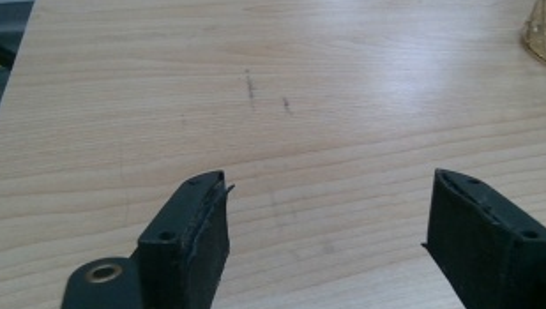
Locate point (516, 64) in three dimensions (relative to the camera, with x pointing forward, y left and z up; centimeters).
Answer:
(28.2, -18.3, 6.8)

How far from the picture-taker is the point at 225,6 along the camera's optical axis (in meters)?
0.323

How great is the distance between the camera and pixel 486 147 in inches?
8.87

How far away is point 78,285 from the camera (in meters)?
0.064

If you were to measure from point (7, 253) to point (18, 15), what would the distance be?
4.915ft

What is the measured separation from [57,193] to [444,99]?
0.237m

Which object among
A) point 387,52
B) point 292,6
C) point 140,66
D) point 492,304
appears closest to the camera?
point 492,304

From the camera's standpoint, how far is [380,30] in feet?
1.007

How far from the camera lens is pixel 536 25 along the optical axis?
281 millimetres

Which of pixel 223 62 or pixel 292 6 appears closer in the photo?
pixel 223 62

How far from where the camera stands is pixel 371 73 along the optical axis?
0.270 meters

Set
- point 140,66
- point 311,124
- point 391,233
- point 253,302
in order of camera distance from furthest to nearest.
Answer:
point 140,66
point 311,124
point 391,233
point 253,302

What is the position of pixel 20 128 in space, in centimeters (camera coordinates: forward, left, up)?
(22.6, 14.4, 1.5)

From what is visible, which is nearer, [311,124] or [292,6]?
[311,124]

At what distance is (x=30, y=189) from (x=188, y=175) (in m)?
0.078

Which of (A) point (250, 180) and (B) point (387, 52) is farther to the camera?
(B) point (387, 52)

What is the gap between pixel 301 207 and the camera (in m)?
0.194

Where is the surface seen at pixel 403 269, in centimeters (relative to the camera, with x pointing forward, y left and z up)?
(17.2, -6.1, -5.3)

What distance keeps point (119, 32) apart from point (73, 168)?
5.14 inches

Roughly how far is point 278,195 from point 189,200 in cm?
11.6

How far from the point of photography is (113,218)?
18.7cm

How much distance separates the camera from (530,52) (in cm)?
29.3

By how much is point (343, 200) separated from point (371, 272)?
0.135 feet
